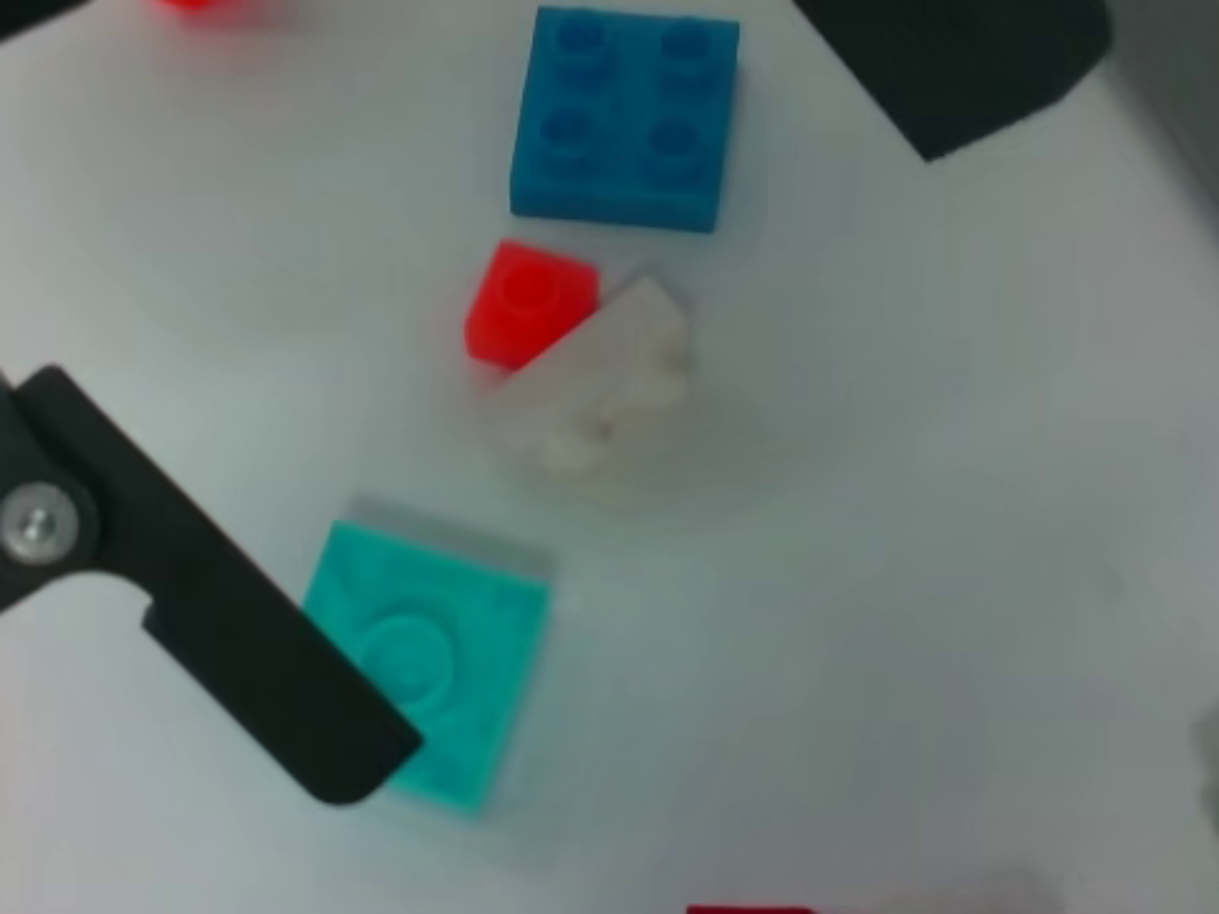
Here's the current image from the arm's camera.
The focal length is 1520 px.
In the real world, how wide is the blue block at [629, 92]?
Edge to edge, the blue block at [629, 92] spans 1.2 inches.

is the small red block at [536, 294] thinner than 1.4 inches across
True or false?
true

